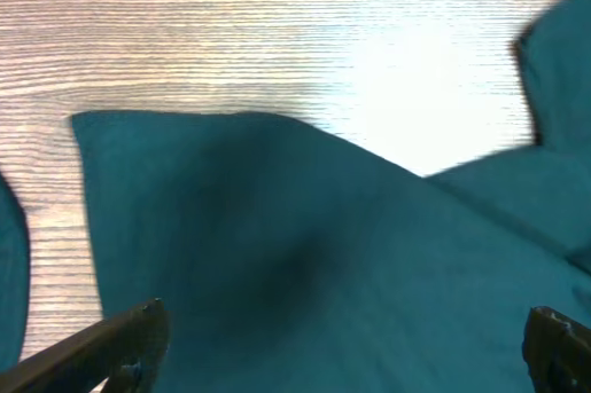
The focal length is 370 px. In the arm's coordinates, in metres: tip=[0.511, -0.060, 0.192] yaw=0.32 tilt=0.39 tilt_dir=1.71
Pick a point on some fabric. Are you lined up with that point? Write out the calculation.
Fabric: pixel (351, 276)
Spot straight below the gripper: (328, 213)
Offset right in the image ~ 0.019 m
Offset up in the image ~ -0.052 m
Image right, in the arm's axes = (cos(yaw), sin(yaw)) = (cos(0.32), sin(0.32)) = (0.949, 0.315)
Image up, in the arm's axes = (-sin(yaw), cos(yaw)) = (-0.315, 0.949)
Move = offset right * image right + offset up * image up = 0.019 * (0.949, 0.315) + (-0.052) * (-0.315, 0.949) = (0.034, -0.043) m
Goal = tip + move = (0.511, -0.060) + (0.034, -0.043) = (0.545, -0.103) m
Distance to move = sqrt(0.034**2 + (-0.043)**2) = 0.055 m
Lined up (within 0.02 m)? 0.055 >= 0.02, so no
